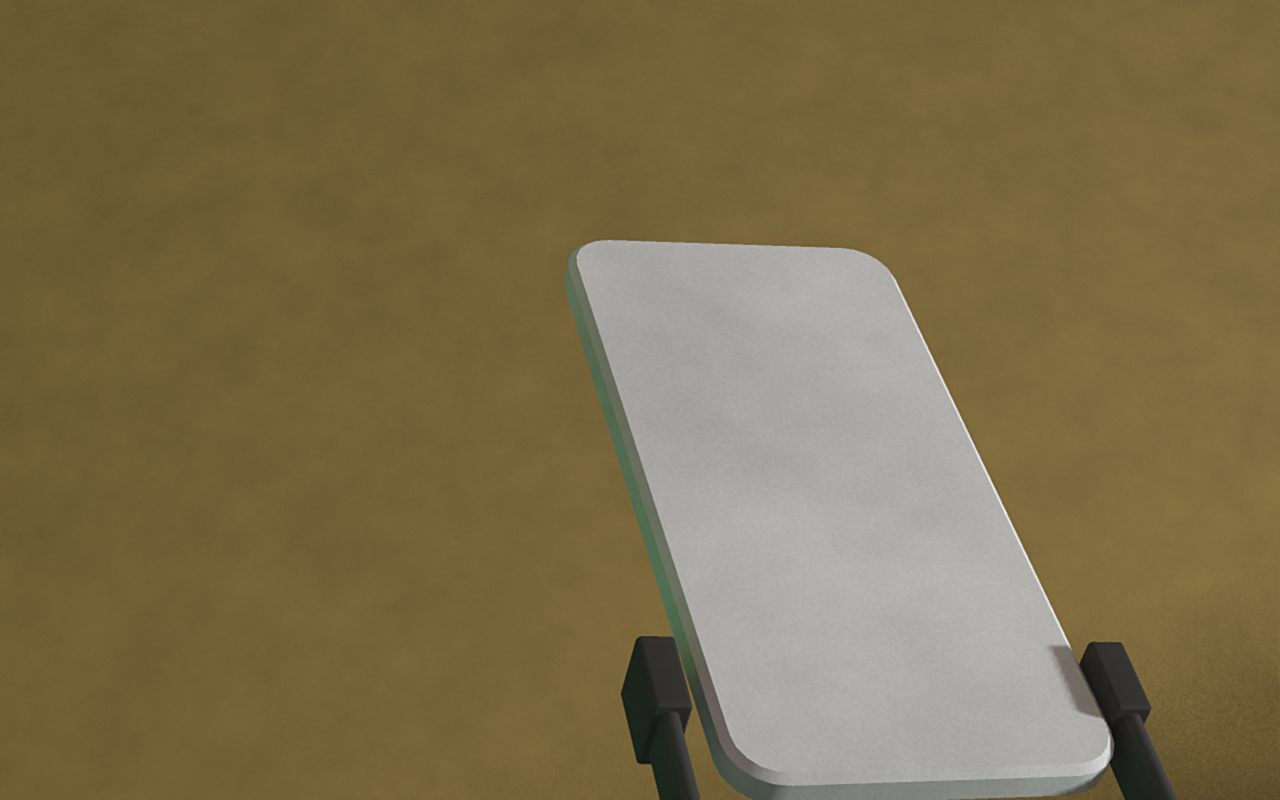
For this image, is the camera closer to the spot at pixel (899, 416) or not, when compared with the spot at pixel (50, 636)?

Yes.

Quick check: how far is the spot at pixel (50, 636) from the phone at (826, 531) (centimeters)? No need to be exact.

133 cm.

Guess how far the spot at pixel (1167, 738) is from the lens. In centimeters, please. No need to be exact.

164 cm.

Let me know the depth of the phone at (826, 531). In centimeters, please. No need to be exact.

46 cm.

Work out how far the spot at pixel (706, 674) is from the camera's viewpoint. In centimeters, please. No need to be exact.

42 cm.

Can you tell how far the spot at pixel (711, 326) is from the camera (centimeters)? No need to be exact.

50 cm.

